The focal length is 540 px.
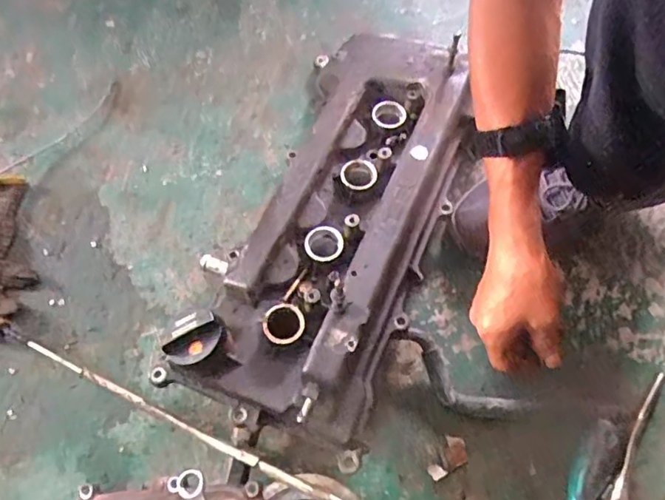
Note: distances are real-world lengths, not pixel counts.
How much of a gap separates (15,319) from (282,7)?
0.522 metres

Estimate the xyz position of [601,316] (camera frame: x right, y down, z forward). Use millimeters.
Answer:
(285, 70, 573)

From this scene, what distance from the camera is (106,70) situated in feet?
2.238

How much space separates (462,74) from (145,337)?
0.438 meters

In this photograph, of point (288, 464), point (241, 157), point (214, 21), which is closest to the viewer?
point (288, 464)

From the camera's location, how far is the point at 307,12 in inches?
29.73

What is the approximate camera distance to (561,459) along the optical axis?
0.512 meters

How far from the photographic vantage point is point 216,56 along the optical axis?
712 mm

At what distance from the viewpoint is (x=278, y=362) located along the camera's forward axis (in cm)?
48.3

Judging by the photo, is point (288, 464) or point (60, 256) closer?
point (288, 464)

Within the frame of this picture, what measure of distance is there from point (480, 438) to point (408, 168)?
26.9cm

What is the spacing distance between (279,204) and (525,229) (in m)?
0.231

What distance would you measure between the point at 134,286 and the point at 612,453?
19.54 inches

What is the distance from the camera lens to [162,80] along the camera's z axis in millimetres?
686

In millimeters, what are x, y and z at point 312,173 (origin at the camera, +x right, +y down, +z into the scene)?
(-21, -78, 550)

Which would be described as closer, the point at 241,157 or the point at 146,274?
the point at 146,274

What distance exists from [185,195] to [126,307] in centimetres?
14.4

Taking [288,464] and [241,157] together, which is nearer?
[288,464]

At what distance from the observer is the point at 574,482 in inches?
19.26

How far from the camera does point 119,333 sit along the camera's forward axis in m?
0.561

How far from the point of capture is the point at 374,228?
0.501 metres

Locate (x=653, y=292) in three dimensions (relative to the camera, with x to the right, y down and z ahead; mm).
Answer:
(345, 46, 581)

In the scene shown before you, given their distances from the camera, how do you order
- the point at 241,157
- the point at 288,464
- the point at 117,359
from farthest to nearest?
the point at 241,157 > the point at 117,359 > the point at 288,464
